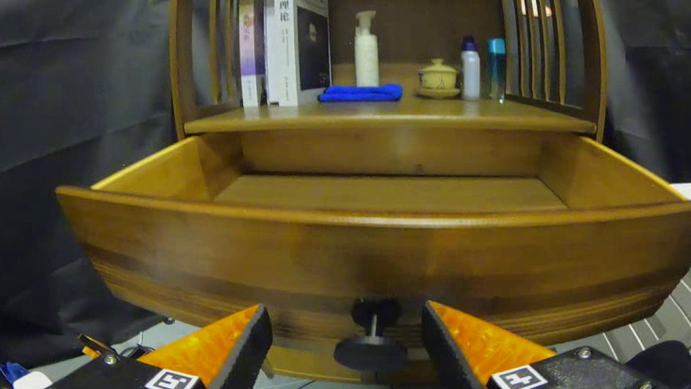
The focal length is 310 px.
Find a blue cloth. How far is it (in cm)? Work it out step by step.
Position in the image: (340, 94)
Edges: (321, 93), (401, 92)
Size in pixels = √((401 - 321)² + (93 - 92)²) = 80 px
True size ≈ 13.5 cm
Depth = focal length × true size / size in pixels = 310 × 13.5 / 80 = 52.3 cm
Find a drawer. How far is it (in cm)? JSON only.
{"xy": [509, 224], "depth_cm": 13.1}
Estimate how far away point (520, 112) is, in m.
0.361
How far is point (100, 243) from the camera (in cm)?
19.3
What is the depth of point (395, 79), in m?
0.619
